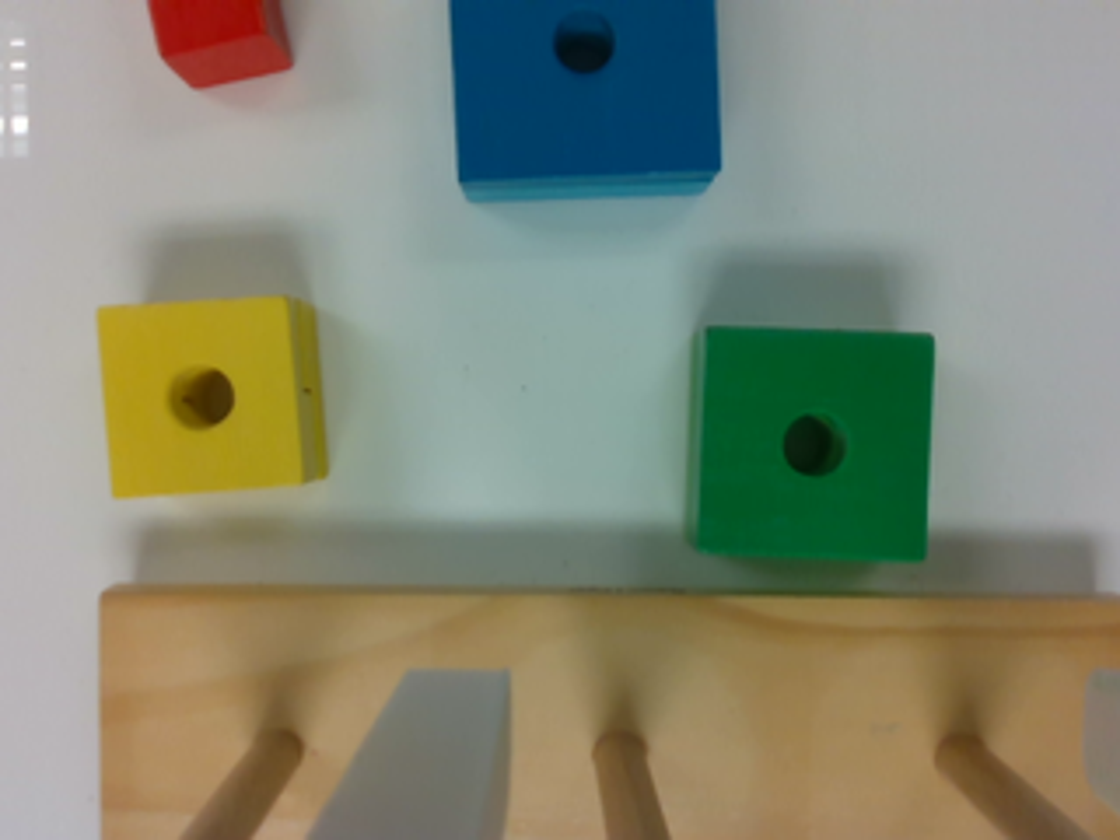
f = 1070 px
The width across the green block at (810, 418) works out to 6.0 cm.
